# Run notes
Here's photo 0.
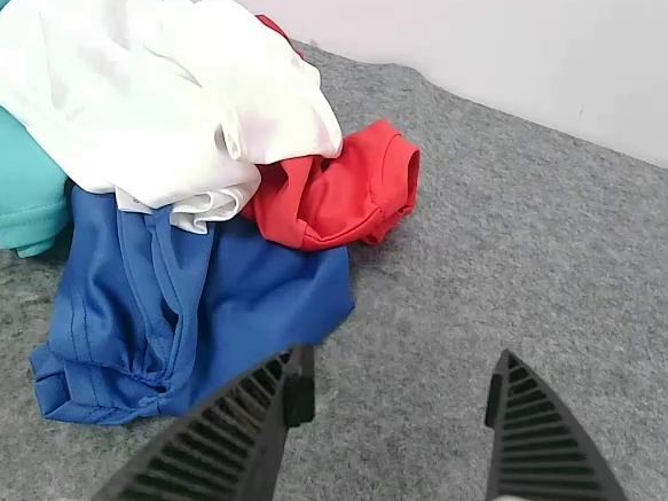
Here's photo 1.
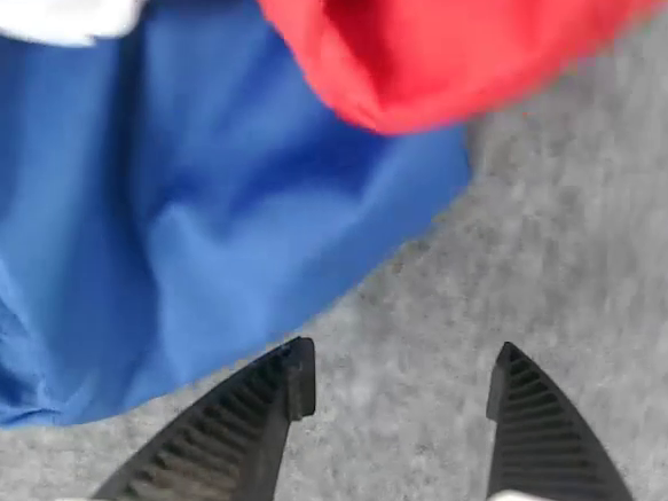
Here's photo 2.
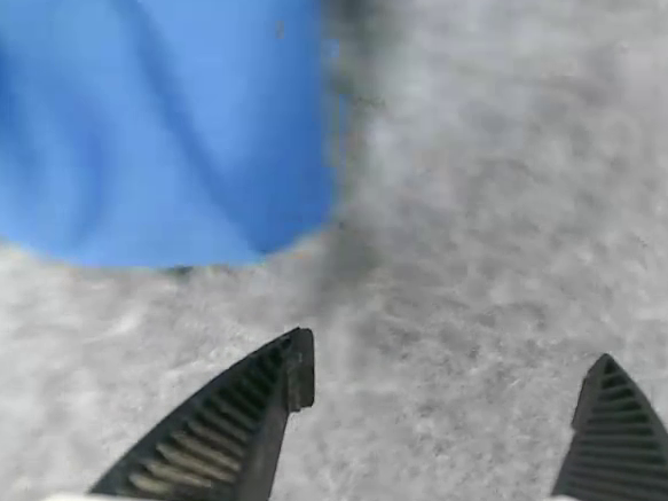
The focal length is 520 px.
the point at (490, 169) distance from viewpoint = 129mm
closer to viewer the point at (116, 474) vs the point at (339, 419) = the point at (116, 474)
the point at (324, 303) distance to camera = 134mm
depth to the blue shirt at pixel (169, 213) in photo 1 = 137mm
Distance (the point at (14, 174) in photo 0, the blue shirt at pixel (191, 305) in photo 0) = 135mm
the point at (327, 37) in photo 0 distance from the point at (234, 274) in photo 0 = 358mm
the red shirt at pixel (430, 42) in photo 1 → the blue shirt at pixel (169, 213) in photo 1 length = 77mm
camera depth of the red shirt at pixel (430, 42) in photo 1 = 106mm
